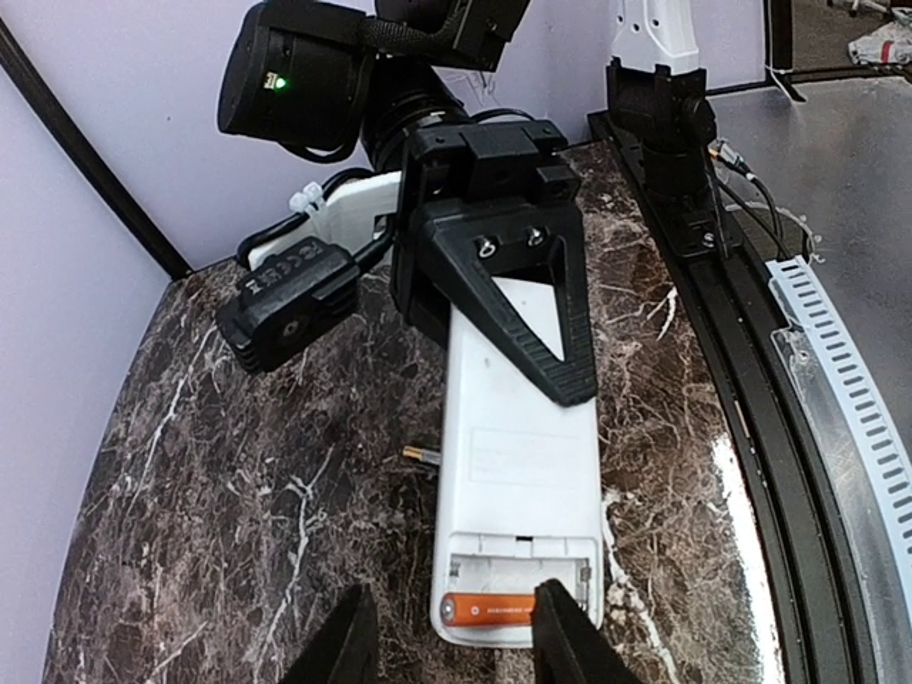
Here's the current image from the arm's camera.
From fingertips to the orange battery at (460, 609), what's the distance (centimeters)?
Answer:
3.8 cm
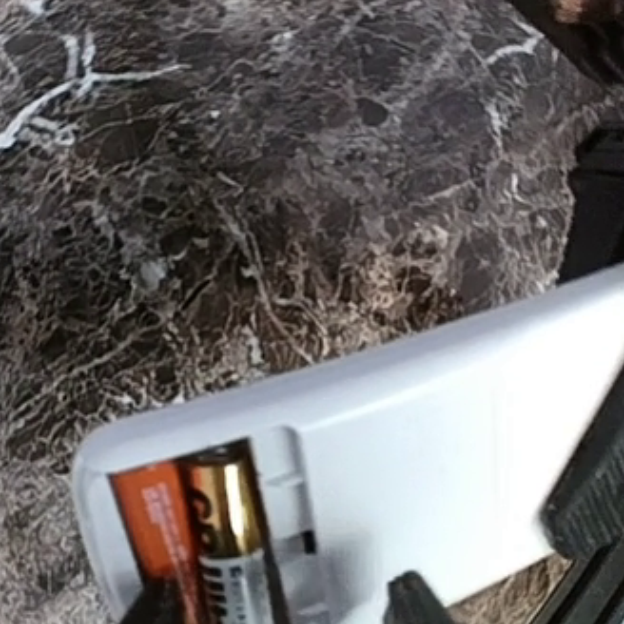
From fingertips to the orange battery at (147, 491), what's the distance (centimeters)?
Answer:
2.9 cm
